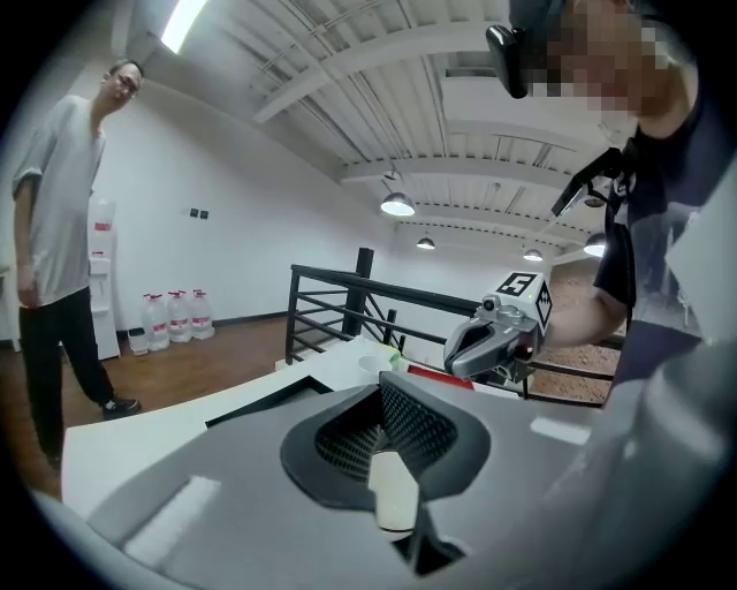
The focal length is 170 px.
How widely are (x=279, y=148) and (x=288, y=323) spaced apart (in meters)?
2.581

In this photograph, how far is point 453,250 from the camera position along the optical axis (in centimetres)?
486.7

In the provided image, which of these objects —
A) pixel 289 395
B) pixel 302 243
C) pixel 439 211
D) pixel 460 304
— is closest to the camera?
pixel 289 395

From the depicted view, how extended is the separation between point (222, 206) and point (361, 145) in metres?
2.201

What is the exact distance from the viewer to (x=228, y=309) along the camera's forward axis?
2031 millimetres

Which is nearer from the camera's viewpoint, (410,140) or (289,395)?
(289,395)

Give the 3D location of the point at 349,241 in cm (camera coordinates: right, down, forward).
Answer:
(-54.8, -114.8, 386.0)

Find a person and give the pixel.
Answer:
[52,229]

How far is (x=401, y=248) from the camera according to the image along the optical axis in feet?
18.370

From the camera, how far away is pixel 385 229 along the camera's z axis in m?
5.057

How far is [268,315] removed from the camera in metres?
2.608

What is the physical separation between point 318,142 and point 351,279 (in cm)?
279.6

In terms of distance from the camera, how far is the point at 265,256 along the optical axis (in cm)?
235.7

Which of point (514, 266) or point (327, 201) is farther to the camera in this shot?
point (514, 266)

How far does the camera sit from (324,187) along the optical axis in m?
2.899

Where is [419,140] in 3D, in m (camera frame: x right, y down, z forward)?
(0.636, -2.099, 1.918)

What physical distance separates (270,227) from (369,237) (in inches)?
103.23

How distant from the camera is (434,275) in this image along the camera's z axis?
5.090 meters
